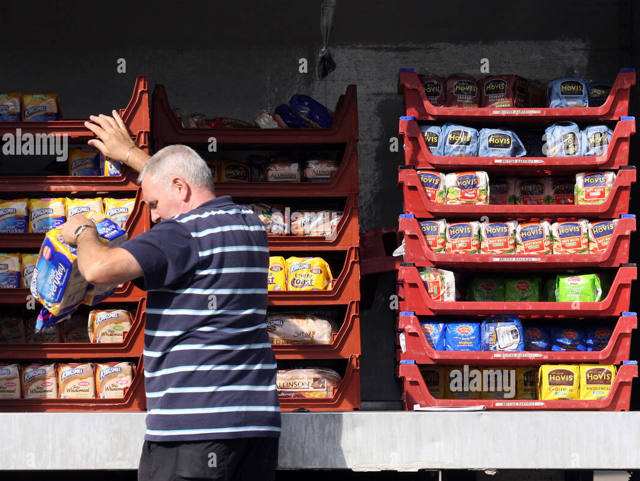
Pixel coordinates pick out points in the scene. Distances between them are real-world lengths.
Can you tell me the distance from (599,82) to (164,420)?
3102 mm

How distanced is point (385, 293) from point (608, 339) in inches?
49.1

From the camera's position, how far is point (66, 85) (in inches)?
203

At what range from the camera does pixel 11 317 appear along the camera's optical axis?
434cm

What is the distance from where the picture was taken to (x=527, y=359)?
161 inches

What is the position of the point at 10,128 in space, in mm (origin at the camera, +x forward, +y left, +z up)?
(4179, 1388, 500)

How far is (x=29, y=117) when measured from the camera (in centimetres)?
432

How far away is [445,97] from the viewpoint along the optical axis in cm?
449

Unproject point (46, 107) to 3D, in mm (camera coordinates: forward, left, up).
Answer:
(4346, 1276, 621)

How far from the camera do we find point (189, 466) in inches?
121

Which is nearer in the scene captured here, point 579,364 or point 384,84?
point 579,364

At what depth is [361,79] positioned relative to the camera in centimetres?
523

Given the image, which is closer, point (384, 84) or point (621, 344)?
point (621, 344)

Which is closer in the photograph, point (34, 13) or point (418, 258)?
point (418, 258)

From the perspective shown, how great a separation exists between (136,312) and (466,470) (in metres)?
1.61

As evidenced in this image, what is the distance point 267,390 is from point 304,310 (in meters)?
1.73

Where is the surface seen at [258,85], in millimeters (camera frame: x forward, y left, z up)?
(5229, 345, 865)

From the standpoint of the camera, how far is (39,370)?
13.4 ft

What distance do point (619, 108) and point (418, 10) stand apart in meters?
1.44

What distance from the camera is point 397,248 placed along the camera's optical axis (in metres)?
4.63

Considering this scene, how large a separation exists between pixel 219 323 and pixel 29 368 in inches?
52.2
